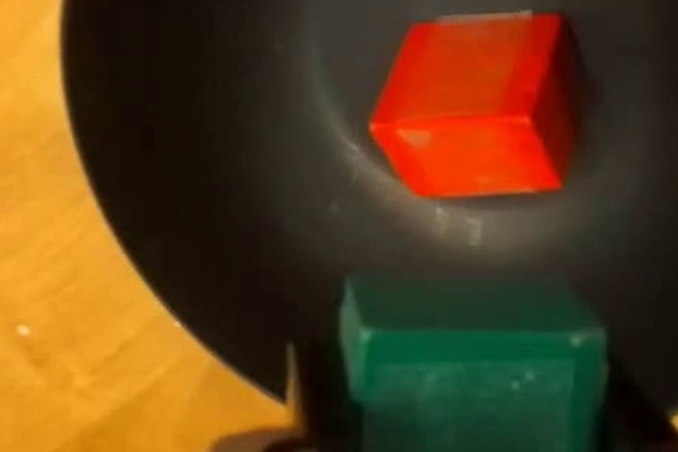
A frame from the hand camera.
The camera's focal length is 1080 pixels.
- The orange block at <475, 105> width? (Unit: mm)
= 48
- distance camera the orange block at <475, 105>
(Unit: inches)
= 10.0
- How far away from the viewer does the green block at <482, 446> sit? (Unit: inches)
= 5.7
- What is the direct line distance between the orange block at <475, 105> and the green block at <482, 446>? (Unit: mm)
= 129
